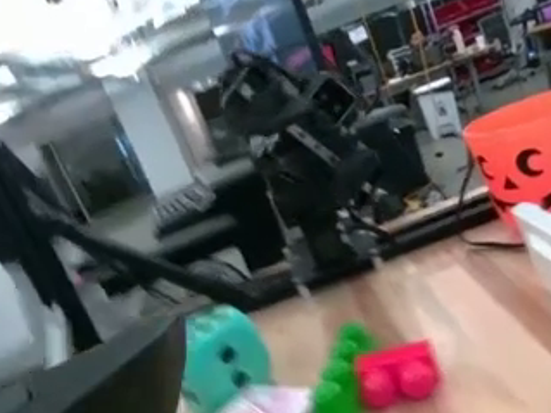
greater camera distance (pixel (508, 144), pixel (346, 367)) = pixel (508, 144)
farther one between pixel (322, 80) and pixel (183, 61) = pixel (183, 61)
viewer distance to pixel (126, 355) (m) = 0.09
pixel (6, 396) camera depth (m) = 0.07
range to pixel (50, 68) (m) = 5.08
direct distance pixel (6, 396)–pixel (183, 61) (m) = 5.15
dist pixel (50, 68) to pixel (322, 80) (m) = 4.99
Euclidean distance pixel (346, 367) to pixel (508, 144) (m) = 0.32
